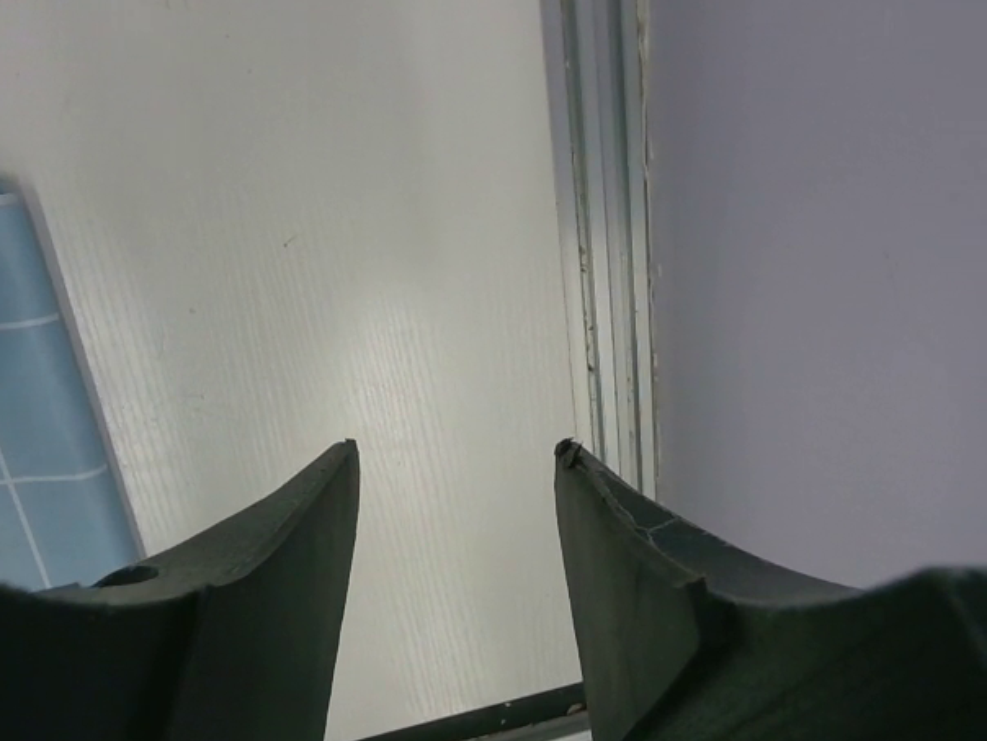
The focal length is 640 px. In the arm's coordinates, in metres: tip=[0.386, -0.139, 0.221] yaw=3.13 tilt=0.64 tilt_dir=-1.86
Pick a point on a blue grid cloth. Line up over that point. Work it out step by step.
Blue grid cloth: at (33, 516)
Where the gripper would land: (381, 304)
Gap right in the image ≈ -0.190 m
Gap up in the image ≈ -0.108 m
Image right, in the arm's axes = (cos(yaw), sin(yaw)) = (cos(3.13), sin(3.13)) = (-1.000, 0.012)
Image up, in the arm's axes = (-sin(yaw), cos(yaw)) = (-0.012, -1.000)
Move = gap right × image right + gap up × image up = -0.190 × (-1.000, 0.012) + (-0.108) × (-0.012, -1.000) = (0.191, 0.106) m
Target = tip + move = (0.386, -0.139) + (0.191, 0.106) = (0.577, -0.033) m
Length of the move = √(0.191² + 0.106²) = 0.218 m
Lined up to begin with (within 0.02 m)? 0.218 ≥ 0.02, so no
